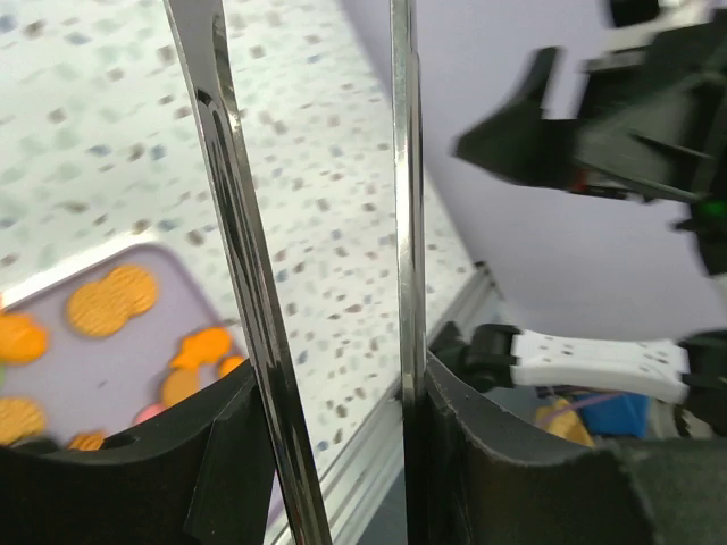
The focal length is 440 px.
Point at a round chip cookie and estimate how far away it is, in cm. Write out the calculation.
Position in the image: (21, 414)
Edge pixels: (22, 397), (22, 437)
Apparent span = 437 - 397 = 40 px
True span ≈ 2.8 cm
Distance from the camera = focal length × true span / apparent span = 440 × 2.8 / 40 = 30.8 cm
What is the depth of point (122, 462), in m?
0.046
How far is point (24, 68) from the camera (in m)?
0.394
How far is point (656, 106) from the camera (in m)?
0.219
